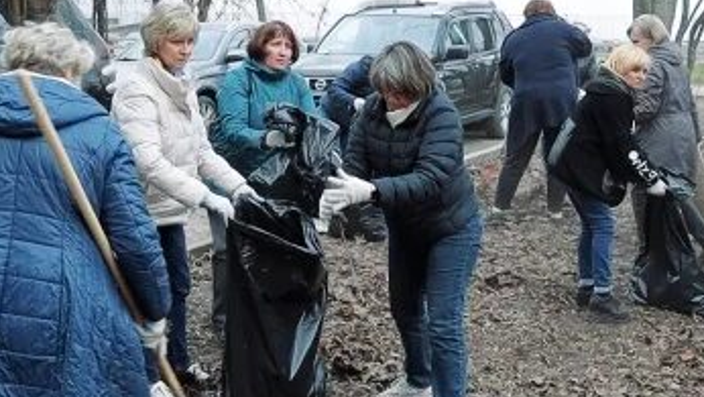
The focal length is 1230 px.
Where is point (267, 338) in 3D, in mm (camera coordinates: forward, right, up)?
(4910, -332, -555)

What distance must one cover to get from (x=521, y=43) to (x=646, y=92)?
217cm

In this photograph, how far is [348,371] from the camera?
5720 mm

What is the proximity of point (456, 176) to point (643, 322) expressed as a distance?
101 inches

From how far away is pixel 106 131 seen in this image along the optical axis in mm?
3221

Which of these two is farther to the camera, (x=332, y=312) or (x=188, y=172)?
(x=332, y=312)

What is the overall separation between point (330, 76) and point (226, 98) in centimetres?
706

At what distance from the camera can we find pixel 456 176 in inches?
183

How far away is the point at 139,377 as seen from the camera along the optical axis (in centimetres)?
324

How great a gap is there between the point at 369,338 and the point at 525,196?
4.66m

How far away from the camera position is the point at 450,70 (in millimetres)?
13864

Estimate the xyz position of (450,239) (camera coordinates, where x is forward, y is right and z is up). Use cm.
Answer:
(471, 38, -16)

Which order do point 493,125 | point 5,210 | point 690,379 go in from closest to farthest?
1. point 5,210
2. point 690,379
3. point 493,125

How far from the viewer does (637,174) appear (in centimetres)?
643

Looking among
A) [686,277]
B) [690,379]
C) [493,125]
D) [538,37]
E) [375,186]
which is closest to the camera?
[375,186]

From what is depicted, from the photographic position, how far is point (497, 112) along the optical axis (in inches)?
598

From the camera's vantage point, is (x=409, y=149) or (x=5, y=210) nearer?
(x=5, y=210)

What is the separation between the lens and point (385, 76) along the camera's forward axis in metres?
4.56

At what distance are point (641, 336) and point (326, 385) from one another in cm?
207

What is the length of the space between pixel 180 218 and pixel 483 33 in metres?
10.6

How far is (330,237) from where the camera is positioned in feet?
28.7

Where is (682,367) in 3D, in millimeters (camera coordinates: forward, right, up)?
(5947, 1620, -828)

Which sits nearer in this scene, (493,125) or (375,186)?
(375,186)
